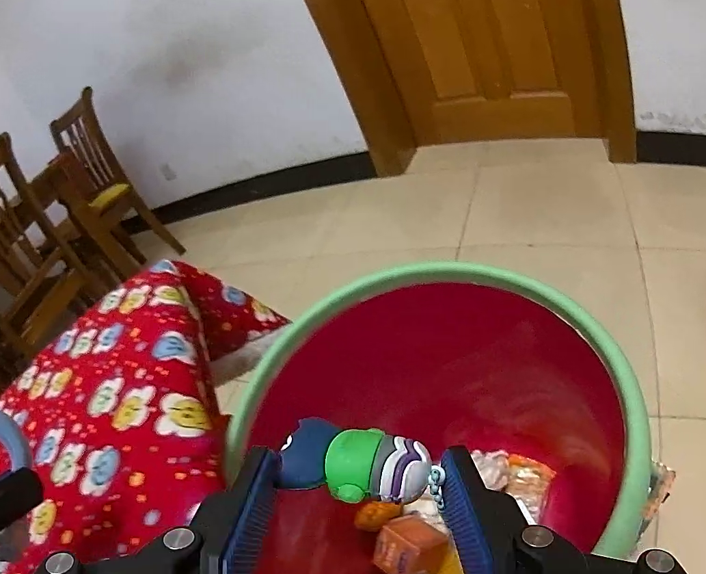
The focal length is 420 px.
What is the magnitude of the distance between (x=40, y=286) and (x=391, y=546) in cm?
136.4

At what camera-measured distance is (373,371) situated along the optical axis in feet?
1.03

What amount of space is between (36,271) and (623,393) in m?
1.48

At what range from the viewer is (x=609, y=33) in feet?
3.06

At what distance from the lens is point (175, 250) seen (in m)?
1.87

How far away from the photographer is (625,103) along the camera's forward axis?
106.1cm

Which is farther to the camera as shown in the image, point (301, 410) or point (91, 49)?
point (91, 49)

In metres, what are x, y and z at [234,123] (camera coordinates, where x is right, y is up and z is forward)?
(-0.513, 0.725, 1.705)

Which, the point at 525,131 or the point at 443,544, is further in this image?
the point at 525,131

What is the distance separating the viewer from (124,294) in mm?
398

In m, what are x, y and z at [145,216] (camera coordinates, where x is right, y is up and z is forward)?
(-0.915, 0.338, 1.710)

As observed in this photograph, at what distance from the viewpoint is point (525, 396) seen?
0.30m

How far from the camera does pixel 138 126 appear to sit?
185.0cm

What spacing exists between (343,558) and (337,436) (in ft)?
0.86

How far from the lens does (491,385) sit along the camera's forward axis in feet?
1.02

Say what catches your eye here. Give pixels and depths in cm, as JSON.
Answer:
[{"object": "red bin", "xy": [637, 419], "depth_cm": 14.5}, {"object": "orange carton", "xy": [410, 551], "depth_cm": 30.0}]

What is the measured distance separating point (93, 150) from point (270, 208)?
874mm

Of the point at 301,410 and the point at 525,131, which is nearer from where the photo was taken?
the point at 301,410
